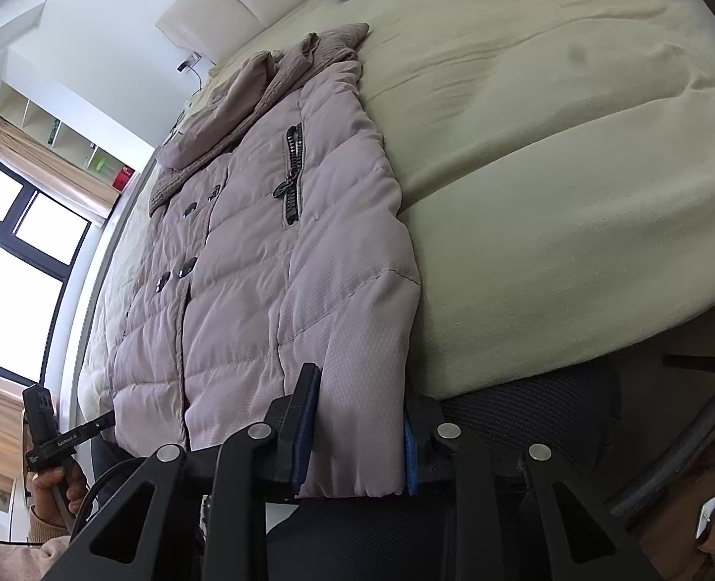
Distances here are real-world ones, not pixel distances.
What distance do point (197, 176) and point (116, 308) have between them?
0.307m

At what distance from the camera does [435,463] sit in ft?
0.208

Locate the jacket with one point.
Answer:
(262, 274)

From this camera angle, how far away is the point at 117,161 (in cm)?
176.4

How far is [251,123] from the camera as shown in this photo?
347 millimetres

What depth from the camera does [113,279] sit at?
22.50 inches

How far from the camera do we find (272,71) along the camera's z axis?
339 mm

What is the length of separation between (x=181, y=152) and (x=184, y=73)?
1895 millimetres

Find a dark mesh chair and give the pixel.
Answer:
(535, 403)

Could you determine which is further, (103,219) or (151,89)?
(103,219)

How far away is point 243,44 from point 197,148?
1.596 metres

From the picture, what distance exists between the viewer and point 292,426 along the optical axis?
0.248 ft

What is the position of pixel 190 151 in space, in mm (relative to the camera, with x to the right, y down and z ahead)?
(-257, -216, 396)

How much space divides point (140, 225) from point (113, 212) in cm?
182.7

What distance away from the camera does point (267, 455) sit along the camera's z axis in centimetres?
6.5

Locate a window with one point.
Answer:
[14,234]

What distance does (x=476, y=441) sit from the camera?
2.54 inches

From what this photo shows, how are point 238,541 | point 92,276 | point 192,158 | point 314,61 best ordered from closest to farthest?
point 238,541 → point 314,61 → point 192,158 → point 92,276

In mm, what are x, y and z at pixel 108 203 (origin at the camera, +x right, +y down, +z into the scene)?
(-1982, -722, 1821)

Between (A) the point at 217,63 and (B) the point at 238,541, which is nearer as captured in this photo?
(B) the point at 238,541
